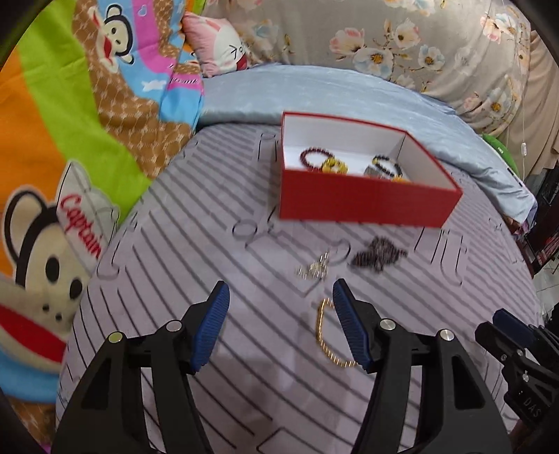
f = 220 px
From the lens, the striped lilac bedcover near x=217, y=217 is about 229 mm away.
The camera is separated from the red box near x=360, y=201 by 208 mm.
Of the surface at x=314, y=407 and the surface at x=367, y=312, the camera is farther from the surface at x=314, y=407.
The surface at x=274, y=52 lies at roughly 850 mm from the camera.
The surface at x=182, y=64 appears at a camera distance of 510 mm.
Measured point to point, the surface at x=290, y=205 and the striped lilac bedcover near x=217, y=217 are 81 mm apart.
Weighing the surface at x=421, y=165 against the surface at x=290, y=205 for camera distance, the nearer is the surface at x=290, y=205.
